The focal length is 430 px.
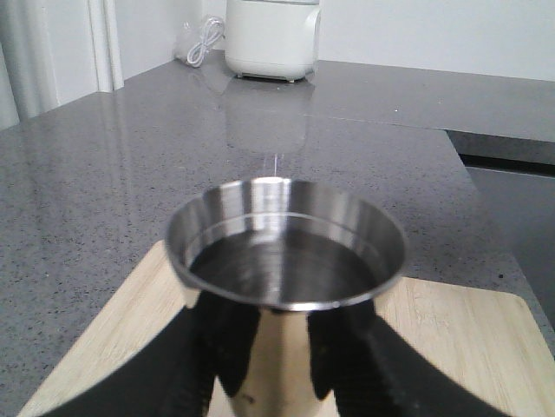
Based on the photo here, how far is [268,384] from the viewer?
0.083 meters

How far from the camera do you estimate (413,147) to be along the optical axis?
64.2cm

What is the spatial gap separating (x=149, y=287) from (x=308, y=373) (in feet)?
0.762

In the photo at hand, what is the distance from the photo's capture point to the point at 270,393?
0.280 ft

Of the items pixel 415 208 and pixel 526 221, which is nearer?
pixel 415 208

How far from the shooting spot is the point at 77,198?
43.1 cm

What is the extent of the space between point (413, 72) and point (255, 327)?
49.18 inches

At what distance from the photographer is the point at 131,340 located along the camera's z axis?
0.249 m

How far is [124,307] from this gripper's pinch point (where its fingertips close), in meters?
0.188

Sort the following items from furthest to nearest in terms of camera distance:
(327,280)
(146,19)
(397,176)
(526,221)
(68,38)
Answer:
1. (146,19)
2. (526,221)
3. (68,38)
4. (397,176)
5. (327,280)

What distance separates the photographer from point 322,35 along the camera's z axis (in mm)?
1231

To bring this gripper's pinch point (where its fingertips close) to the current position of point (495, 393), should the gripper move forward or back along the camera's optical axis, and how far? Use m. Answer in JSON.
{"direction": "forward", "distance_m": 0.120}

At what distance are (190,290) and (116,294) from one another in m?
0.228

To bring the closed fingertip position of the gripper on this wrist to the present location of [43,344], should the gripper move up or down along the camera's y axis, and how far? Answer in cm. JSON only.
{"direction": "down", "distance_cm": 6.0}

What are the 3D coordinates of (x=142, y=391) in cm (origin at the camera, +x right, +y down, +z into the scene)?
(-2.1, 3.1, 6.6)

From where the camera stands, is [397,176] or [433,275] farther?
[397,176]

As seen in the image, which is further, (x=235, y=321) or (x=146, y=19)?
(x=146, y=19)

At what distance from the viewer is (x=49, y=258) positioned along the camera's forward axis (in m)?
0.342

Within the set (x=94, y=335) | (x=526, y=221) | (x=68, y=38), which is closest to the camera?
(x=94, y=335)

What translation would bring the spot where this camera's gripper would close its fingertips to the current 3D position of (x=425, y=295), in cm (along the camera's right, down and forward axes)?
(10.5, 4.1, 18.9)

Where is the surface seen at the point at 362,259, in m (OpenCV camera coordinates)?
(0.021, 0.017, 0.106)

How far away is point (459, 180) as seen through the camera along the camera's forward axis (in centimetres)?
54.4

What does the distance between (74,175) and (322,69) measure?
82.6 centimetres

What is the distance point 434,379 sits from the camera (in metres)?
0.073

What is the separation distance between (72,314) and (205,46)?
36.40 inches

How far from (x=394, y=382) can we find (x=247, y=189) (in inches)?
2.10

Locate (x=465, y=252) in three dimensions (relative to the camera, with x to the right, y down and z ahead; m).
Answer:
(0.171, 0.056, 0.393)
